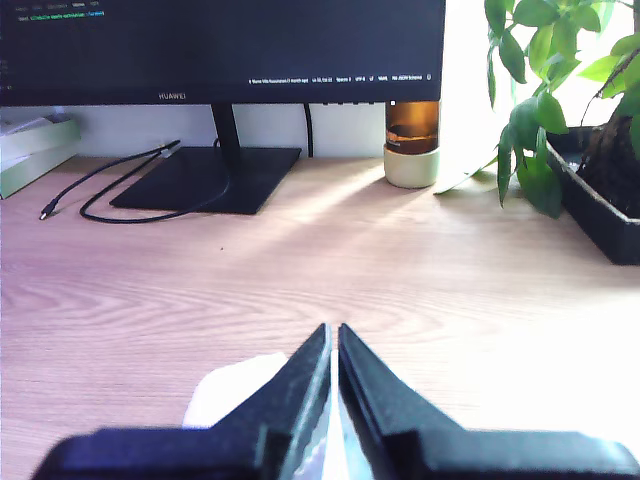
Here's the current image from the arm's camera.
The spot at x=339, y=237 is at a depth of 42.8 centimetres.
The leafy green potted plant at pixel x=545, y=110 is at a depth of 42.0 centimetres.
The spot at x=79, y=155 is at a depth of 67.9 centimetres.
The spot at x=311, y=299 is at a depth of 35.1 centimetres.
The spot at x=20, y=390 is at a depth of 29.3 centimetres.
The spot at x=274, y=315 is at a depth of 33.9 centimetres.
